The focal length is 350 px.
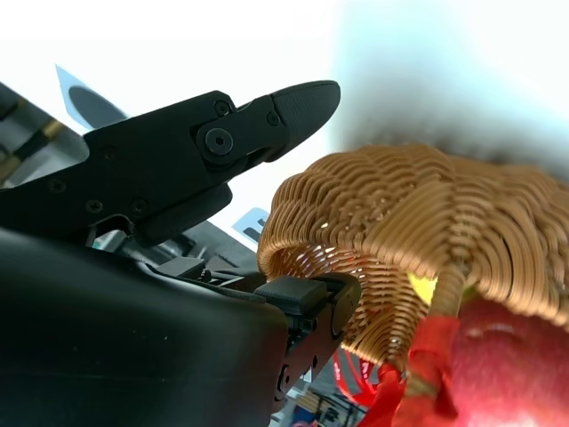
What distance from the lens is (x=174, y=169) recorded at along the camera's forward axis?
8.4 cm

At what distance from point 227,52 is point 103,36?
0.099 metres

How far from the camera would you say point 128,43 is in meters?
0.229

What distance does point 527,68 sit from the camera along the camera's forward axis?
0.139 metres

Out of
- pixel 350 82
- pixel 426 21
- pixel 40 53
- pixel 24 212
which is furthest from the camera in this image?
pixel 40 53

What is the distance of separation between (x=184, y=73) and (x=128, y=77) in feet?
0.193

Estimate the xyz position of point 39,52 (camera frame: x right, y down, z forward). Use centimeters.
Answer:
(-20.0, -13.2, 28.0)

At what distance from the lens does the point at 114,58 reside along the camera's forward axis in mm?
248

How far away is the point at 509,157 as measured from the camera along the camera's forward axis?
0.566 ft

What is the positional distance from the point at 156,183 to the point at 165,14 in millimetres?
162

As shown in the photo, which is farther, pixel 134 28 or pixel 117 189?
pixel 134 28

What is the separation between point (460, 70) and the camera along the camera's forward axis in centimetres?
15.1

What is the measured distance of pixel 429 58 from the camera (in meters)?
0.152

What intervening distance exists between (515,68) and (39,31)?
0.311m

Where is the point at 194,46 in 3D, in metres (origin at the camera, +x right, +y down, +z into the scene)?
(-0.055, -0.101, 0.208)

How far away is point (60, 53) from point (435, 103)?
0.279 metres

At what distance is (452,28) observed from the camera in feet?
0.458

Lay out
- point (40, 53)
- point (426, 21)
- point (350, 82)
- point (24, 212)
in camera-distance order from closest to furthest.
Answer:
1. point (24, 212)
2. point (426, 21)
3. point (350, 82)
4. point (40, 53)

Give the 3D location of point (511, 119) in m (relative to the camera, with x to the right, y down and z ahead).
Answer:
(0.102, -0.044, 0.158)

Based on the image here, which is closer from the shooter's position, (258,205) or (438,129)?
(438,129)

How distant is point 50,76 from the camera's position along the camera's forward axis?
1.003ft

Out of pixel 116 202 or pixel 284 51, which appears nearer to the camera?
pixel 116 202

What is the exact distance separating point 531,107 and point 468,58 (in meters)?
0.035
